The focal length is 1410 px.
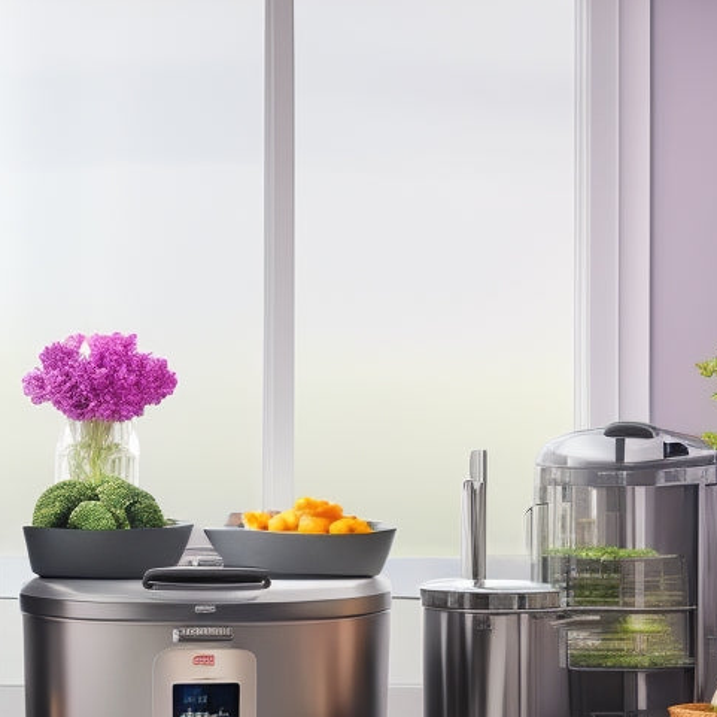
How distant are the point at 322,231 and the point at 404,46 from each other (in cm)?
30

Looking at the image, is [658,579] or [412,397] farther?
[412,397]

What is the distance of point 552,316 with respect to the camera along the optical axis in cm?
215

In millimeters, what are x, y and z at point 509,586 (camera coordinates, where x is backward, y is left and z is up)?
(-1634, -174, -264)

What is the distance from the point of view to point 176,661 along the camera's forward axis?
1497 mm

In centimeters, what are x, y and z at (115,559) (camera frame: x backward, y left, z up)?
(-161, 28, -23)

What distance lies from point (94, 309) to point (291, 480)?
391mm

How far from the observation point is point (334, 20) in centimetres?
215

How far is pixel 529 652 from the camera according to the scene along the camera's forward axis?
1.60m

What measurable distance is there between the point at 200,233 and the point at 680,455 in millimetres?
811

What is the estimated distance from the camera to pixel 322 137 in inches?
84.3

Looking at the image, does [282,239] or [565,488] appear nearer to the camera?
[565,488]

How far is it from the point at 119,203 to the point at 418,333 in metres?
0.49

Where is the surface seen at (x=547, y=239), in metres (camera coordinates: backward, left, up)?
(-2.16, -0.28, 0.18)

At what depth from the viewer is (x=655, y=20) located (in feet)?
6.98

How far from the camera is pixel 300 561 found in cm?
164

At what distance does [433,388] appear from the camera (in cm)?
213

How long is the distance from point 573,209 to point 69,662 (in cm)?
106

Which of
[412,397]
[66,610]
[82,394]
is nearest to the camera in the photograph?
[66,610]

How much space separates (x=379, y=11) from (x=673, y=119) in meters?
0.46

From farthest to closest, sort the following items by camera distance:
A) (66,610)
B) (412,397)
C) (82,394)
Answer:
(412,397) → (82,394) → (66,610)

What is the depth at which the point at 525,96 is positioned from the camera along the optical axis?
2167 mm
